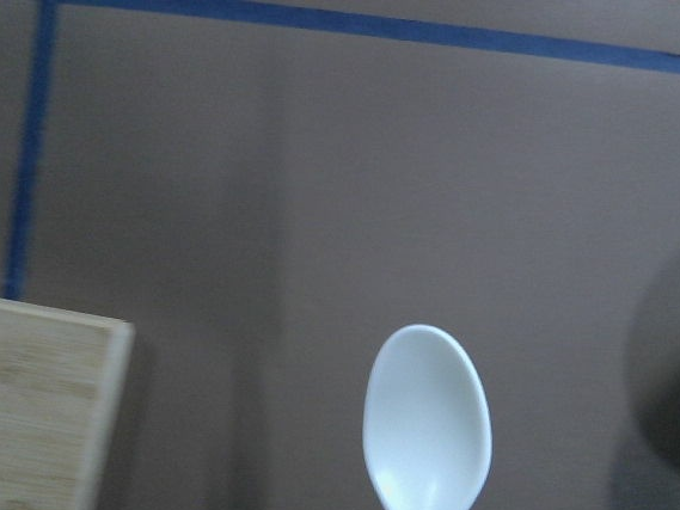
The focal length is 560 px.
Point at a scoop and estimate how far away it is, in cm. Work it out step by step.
Location: (427, 430)
Endpoints: (363, 449), (491, 449)
Apparent span = 491 - 363 = 128 px
Physical span: about 3.6 cm
Depth = focal length * physical span / apparent span = 560 * 3.6 / 128 = 15.8 cm
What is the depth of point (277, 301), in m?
0.270
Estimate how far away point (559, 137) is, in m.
0.276
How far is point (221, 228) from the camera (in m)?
0.267
